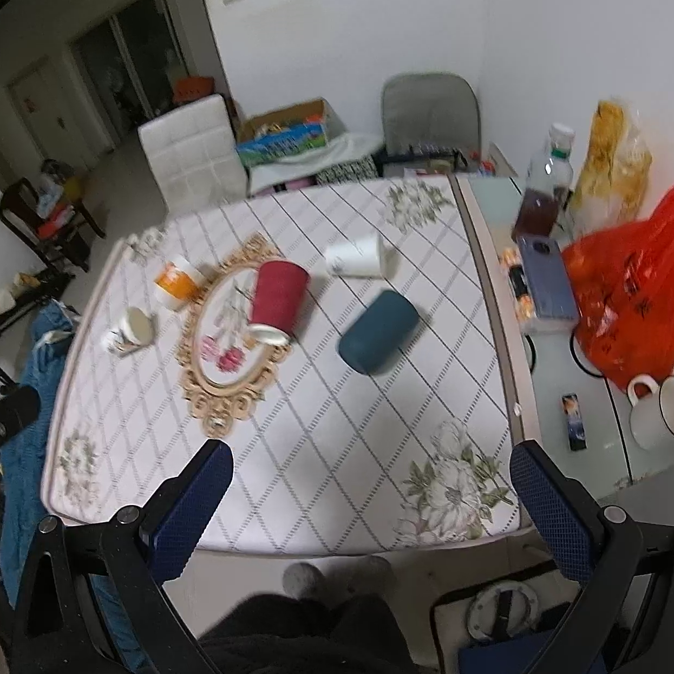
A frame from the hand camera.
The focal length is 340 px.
Prompt: Would cropping away the right half of the photo leave the orange-and-white cup at (176, 283) in it?
Response: yes

Prompt: Which way should the camera turn, left or right, for the phone to leave the frame before whatever is at the centre of the current view does?
Response: left

Prompt: If a crop box centered on the red ribbed paper cup at (277, 301) were slid until it was centered on the phone, would it slide left or right?
Response: right

Prompt: Which direction, left or right, should a viewer glance to move from the small white printed cup at (127, 331) over to the dark teal cup at (379, 332) in this picture?
Response: right

Prompt: To guard the orange-and-white cup at (176, 283) against a sideways collision with the bottle at (544, 196), on which side of the orange-and-white cup at (176, 283) should a bumper go, left or right?
Response: right

Prompt: If the camera swivels sideways, in which direction, left or right, does the red plastic bag at (639, 299) get centred before it is lost?
Response: right

